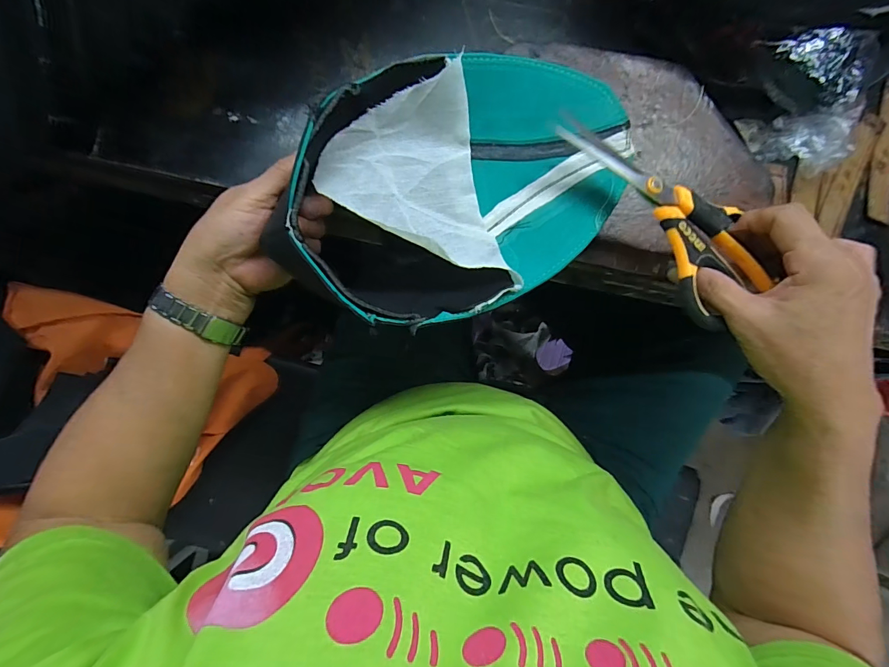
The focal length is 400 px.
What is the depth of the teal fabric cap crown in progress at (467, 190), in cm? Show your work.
Edges: (286, 190), (623, 190)
Physical size ≈ 23.8 cm
Apparent size = 623 − 286 = 337 px
Distance from the camera = focal length × physical size ÷ apparent size = 400 × 23.8 ÷ 337 = 28.2 cm
